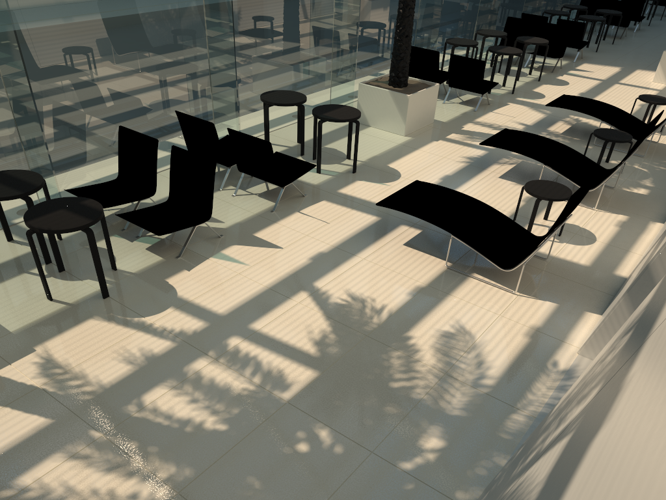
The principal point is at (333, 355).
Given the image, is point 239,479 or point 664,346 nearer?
point 664,346

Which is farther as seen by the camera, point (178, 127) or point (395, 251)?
point (178, 127)

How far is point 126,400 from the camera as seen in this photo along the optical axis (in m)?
4.48

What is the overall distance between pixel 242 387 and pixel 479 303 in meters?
2.61

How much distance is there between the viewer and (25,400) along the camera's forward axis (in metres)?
4.42

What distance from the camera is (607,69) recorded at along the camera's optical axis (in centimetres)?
1383

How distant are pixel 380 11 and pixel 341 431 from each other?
9.15 m

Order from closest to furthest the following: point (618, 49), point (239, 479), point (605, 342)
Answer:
1. point (239, 479)
2. point (605, 342)
3. point (618, 49)

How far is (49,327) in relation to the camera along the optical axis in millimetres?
5142

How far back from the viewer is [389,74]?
33.1 ft

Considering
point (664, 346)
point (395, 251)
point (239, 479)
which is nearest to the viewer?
point (664, 346)

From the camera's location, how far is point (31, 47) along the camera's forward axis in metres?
5.93

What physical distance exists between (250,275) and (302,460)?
254 centimetres

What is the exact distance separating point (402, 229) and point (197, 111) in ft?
11.5

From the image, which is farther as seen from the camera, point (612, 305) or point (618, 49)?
point (618, 49)

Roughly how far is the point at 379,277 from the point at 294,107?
16.3 ft

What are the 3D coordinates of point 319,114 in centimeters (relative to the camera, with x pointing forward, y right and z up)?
(772, -19, 328)

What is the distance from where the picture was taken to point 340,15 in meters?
9.34

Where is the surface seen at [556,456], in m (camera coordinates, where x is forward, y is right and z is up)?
(1.76, 0.69, -0.31)

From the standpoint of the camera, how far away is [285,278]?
5945 millimetres

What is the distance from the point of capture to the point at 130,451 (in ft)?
13.4

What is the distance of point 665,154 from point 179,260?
323 inches

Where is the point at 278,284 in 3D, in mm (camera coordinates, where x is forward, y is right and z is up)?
(5853, -567, 730)
